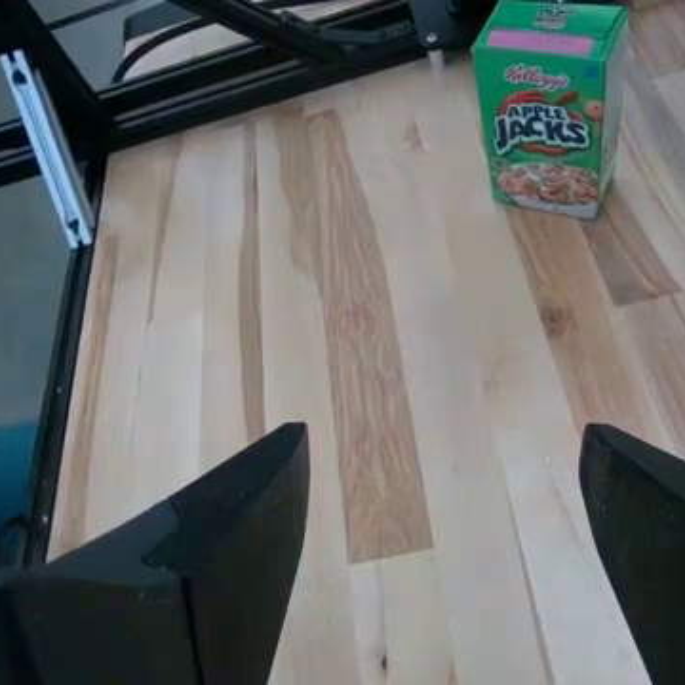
> In the direction the gripper is pointing, how far off is the green box at x=547, y=101?
278 millimeters
> Sideways distance, fingertips to the green box at x=547, y=101?
Right 77 millimeters
